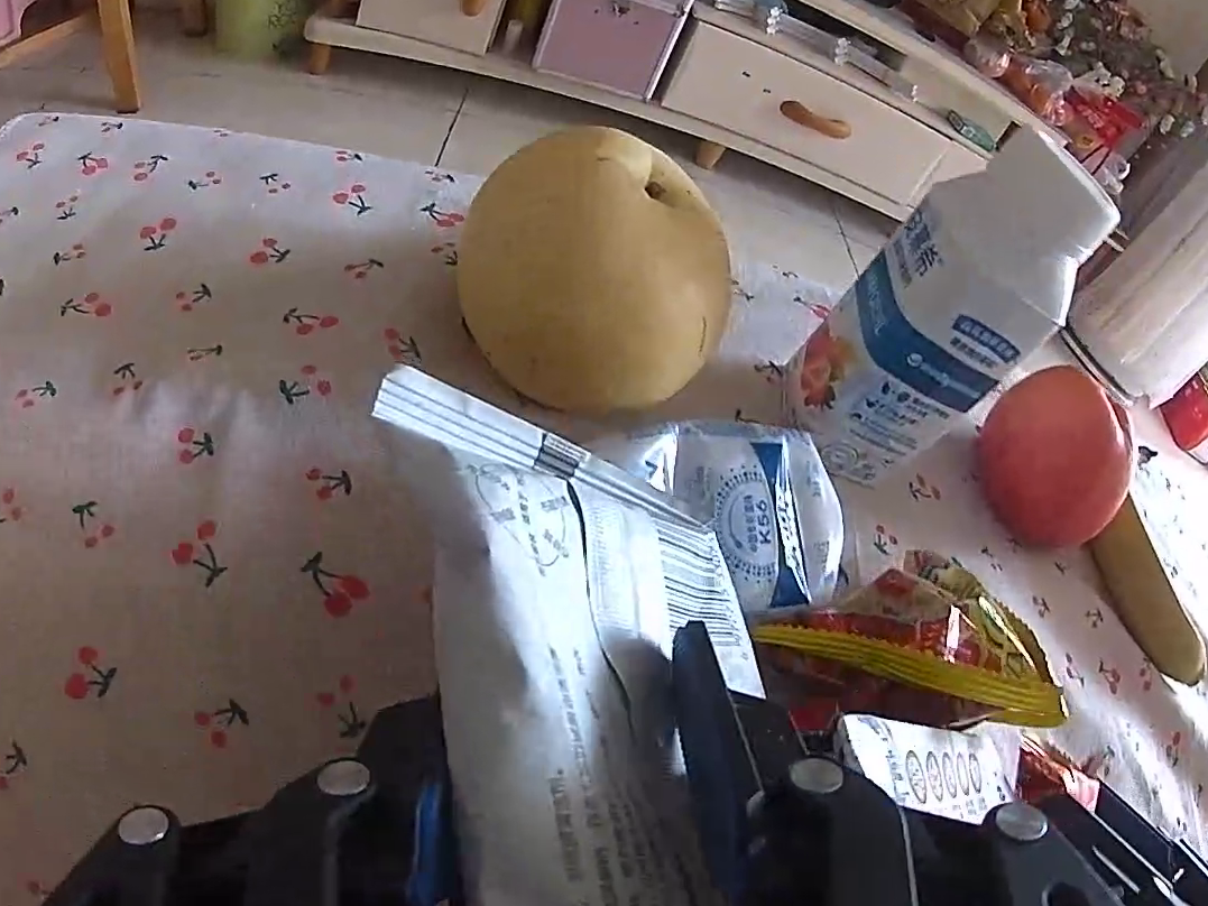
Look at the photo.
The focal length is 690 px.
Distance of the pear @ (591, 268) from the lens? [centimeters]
~16.4 cm
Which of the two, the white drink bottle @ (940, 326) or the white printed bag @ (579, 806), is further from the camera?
the white drink bottle
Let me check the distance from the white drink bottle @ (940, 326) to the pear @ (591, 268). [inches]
~4.0 in
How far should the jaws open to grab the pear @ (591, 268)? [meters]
~0.077 m
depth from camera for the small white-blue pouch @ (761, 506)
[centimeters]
~18.8 cm
